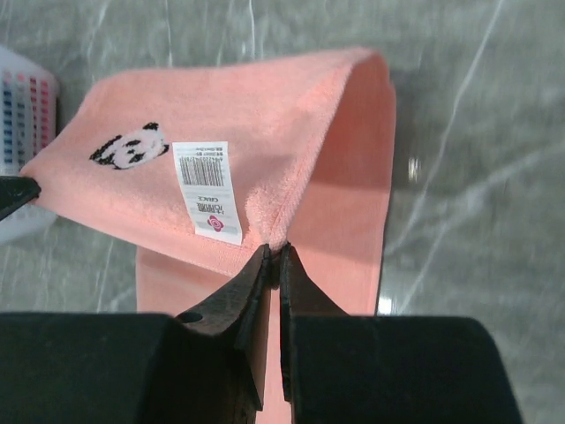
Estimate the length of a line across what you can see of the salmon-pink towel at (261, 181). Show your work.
Physical size ≈ 26.1 cm
Endpoints: (37, 181), (389, 181)
Apparent size = 389 - 37 = 352 px
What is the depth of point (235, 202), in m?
0.159
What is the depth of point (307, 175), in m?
0.148
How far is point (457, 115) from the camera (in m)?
0.205
